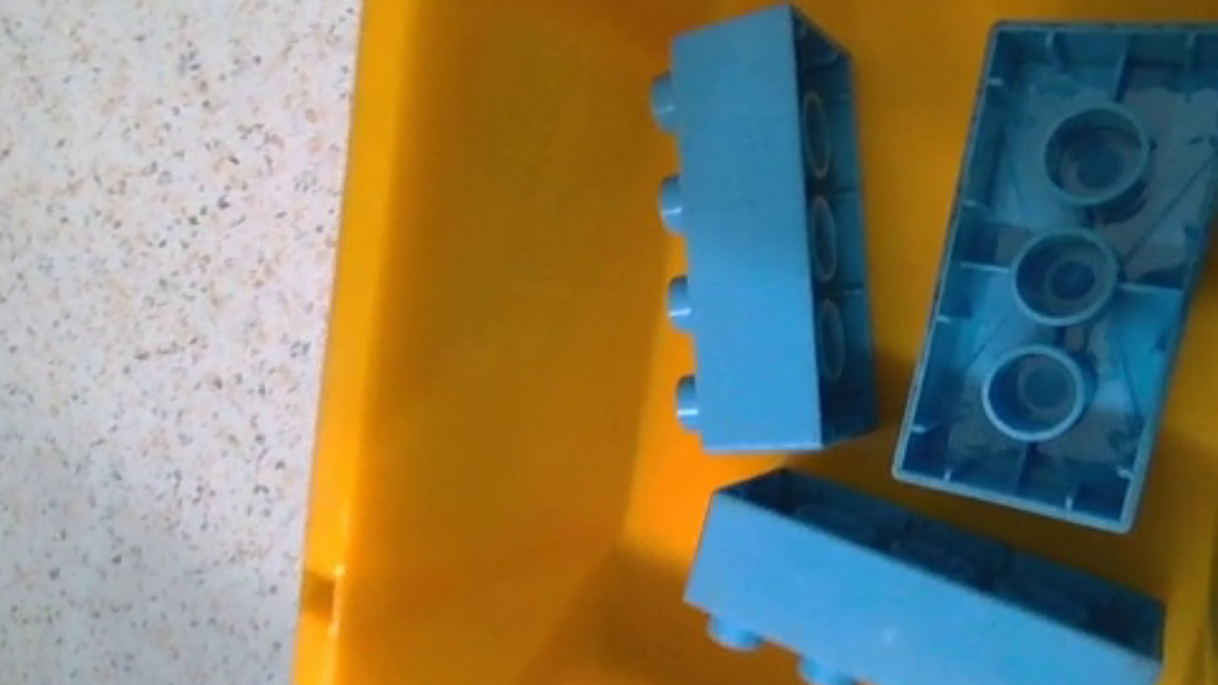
Hit the blue brick near (1105, 125) sideways toward the nearest side edge of the frame. Which way is that, left or right?

Right

If you ran np.fliplr on the photo, which side would the blue brick near (1105, 125) appear on, left or right?

Left

